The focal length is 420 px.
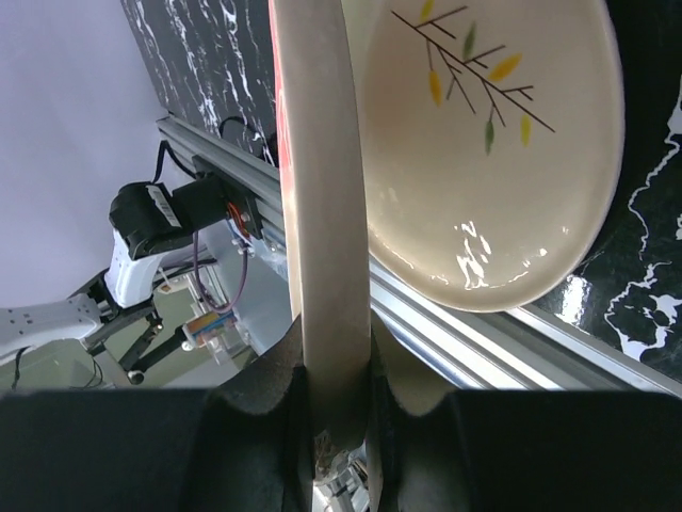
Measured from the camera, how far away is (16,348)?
57.2 cm

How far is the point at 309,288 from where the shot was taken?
0.084m

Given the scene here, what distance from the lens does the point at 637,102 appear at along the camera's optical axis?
0.446 ft

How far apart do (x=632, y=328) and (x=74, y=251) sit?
0.903 metres

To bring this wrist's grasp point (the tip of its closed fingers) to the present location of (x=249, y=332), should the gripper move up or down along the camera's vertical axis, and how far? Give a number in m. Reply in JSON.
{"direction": "down", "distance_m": 0.149}

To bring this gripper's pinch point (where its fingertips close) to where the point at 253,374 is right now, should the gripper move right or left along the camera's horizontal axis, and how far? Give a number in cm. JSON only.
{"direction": "left", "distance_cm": 1.7}

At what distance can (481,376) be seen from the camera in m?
0.280

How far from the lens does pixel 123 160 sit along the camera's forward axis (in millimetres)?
773

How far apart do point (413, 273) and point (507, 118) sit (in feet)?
0.407

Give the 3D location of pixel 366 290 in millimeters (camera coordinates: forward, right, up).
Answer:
(87, 4, -6)

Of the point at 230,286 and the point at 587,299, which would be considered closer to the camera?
the point at 587,299

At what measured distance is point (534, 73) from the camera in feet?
0.495

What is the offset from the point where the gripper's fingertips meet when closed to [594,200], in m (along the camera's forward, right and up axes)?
(0.003, 0.094, 0.042)

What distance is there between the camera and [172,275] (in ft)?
2.936

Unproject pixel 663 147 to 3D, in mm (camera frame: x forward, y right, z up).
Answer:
(136, 105, 37)

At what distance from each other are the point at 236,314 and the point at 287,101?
0.988 meters

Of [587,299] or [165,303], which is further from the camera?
[165,303]

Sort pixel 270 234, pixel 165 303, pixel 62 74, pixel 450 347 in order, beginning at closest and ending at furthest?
pixel 450 347 < pixel 270 234 < pixel 62 74 < pixel 165 303

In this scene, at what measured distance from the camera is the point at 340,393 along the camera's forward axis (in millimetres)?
90

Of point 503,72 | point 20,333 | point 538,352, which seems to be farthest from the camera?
point 20,333

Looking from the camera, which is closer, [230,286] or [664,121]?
[664,121]

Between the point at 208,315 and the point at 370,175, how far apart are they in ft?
2.871

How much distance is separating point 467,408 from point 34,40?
0.838 m

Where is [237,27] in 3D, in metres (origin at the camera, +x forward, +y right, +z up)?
(0.341, -0.089, 0.192)

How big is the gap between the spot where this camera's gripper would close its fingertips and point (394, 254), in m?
0.141

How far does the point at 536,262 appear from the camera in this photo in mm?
189
